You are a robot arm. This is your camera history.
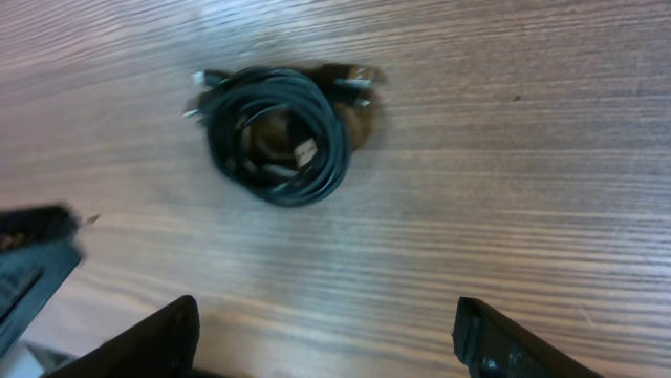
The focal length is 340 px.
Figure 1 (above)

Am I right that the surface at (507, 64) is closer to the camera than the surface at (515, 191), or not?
yep
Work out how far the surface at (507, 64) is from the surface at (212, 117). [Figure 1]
16.2 centimeters
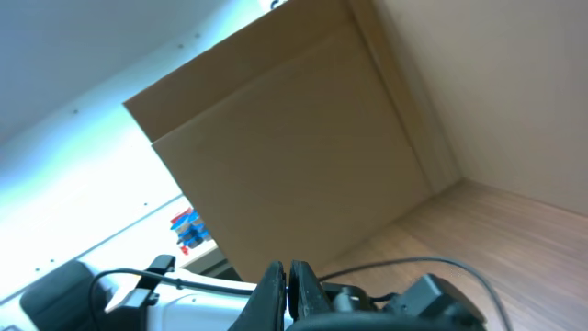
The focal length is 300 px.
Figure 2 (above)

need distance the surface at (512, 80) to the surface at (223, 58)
67.6 centimeters
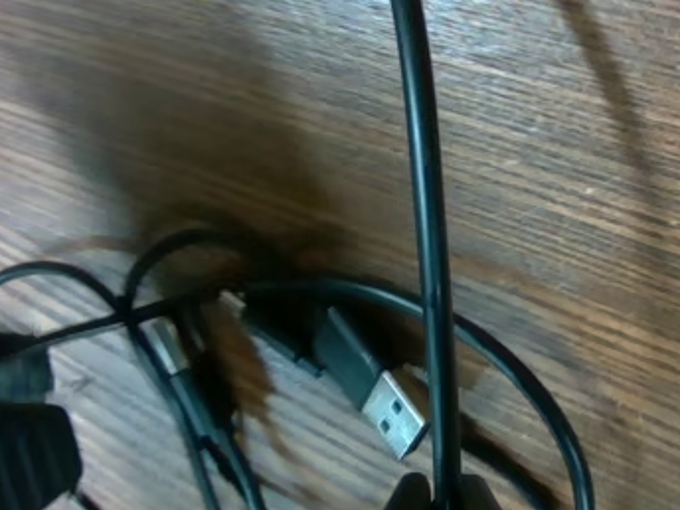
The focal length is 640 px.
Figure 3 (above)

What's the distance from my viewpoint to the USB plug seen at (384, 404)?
13.0 centimeters
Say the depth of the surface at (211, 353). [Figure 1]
38.6 centimeters
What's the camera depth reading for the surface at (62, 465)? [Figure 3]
12.1 centimeters
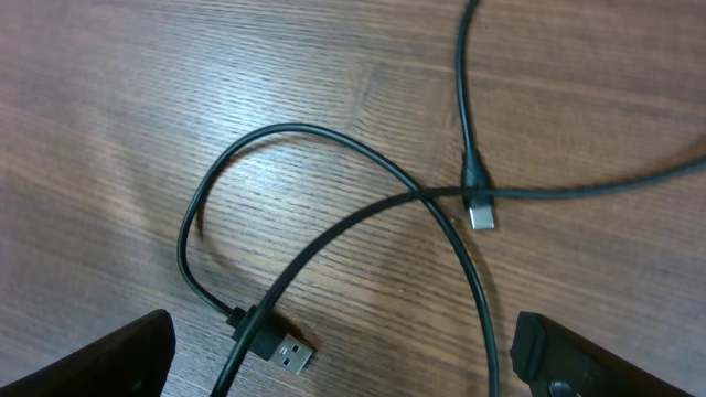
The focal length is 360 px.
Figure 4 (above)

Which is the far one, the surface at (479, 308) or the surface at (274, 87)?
the surface at (274, 87)
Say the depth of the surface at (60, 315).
16.5 centimeters
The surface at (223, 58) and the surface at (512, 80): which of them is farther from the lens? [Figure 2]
the surface at (223, 58)
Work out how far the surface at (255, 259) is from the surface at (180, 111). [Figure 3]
3.4 centimeters
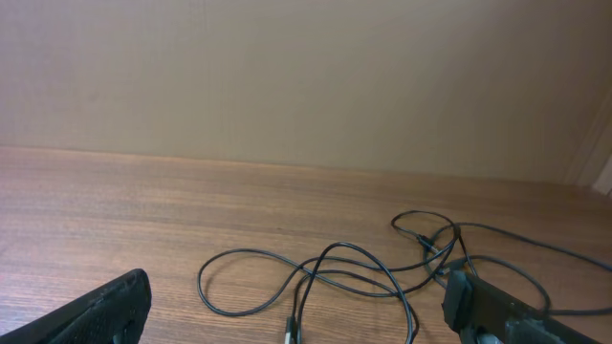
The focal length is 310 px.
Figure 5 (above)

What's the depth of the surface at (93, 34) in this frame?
55.3 centimeters
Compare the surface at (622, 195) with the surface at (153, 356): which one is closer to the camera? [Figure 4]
the surface at (153, 356)
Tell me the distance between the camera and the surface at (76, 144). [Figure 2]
137.2 centimeters
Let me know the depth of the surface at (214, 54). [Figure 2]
79.1 centimeters
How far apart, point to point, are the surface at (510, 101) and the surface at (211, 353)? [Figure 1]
39.1 centimeters
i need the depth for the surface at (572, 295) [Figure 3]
10.3 centimeters
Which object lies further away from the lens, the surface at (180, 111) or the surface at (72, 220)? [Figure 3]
the surface at (72, 220)
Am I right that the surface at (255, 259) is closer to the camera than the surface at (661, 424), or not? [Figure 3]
nope
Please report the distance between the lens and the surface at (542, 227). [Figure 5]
46.8 centimeters
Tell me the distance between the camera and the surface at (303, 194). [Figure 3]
12.8 centimeters
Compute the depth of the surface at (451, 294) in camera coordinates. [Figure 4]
13.1 centimeters
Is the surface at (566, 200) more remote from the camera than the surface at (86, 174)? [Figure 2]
nope
